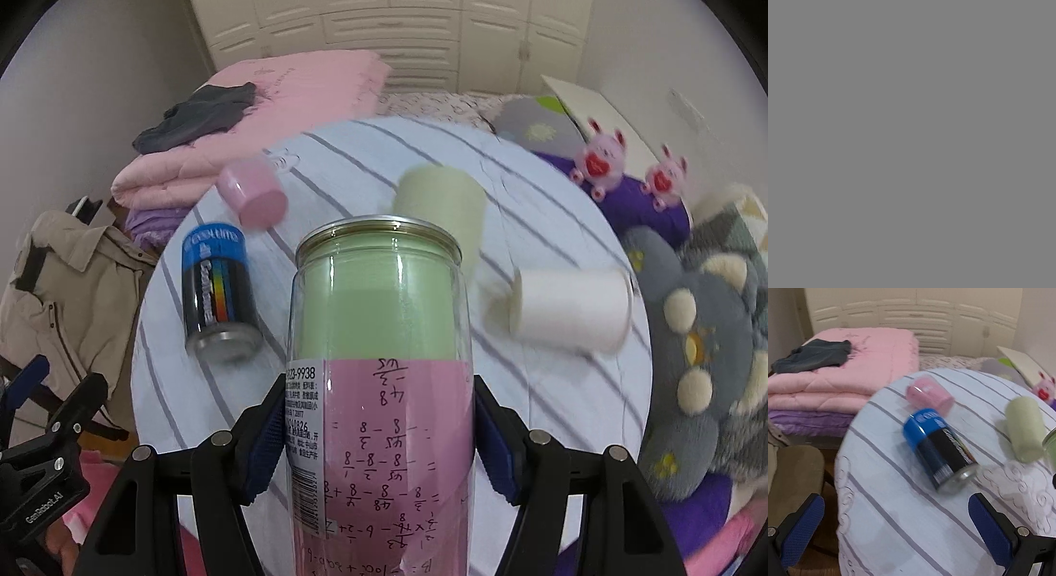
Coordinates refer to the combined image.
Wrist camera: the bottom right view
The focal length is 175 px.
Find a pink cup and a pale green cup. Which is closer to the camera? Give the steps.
Pink cup: at (929, 394), depth ≈ 28.0 cm
Pale green cup: at (1024, 431), depth ≈ 22.8 cm
Depths: 22.8 < 28.0
Closer: pale green cup
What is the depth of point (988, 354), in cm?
165.4
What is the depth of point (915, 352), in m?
1.075
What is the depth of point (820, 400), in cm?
78.8
